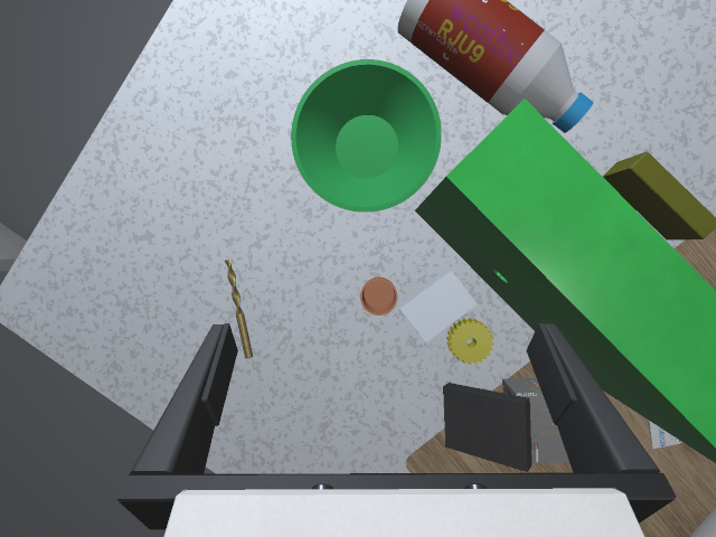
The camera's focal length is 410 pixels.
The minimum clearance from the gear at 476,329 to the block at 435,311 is 0.9 centimeters.
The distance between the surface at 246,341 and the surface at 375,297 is 13.1 centimeters.
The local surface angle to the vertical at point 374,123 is 90 degrees.
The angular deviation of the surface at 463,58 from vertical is 32 degrees.
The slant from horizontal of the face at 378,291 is 0 degrees.
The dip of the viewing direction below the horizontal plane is 86 degrees.
